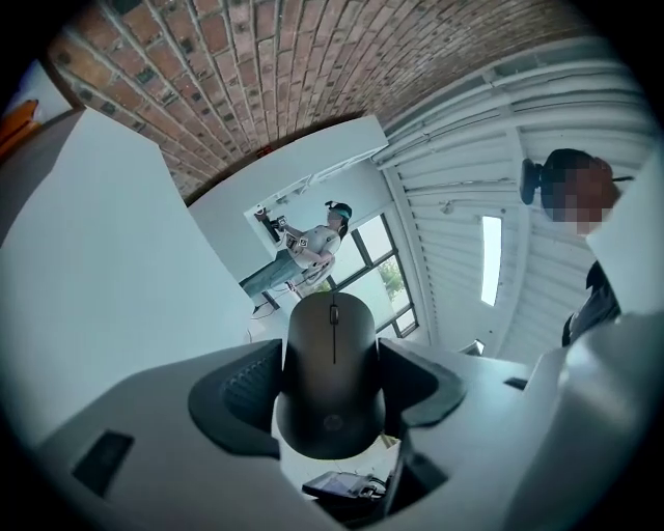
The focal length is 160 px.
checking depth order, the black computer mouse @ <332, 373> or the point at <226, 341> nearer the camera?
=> black computer mouse @ <332, 373>
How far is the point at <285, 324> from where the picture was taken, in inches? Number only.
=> 101
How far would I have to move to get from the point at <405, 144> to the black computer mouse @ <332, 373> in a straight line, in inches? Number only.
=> 91
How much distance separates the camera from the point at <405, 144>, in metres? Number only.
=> 1.54
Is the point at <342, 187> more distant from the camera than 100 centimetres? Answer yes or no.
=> yes
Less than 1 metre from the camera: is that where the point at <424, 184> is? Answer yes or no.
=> no
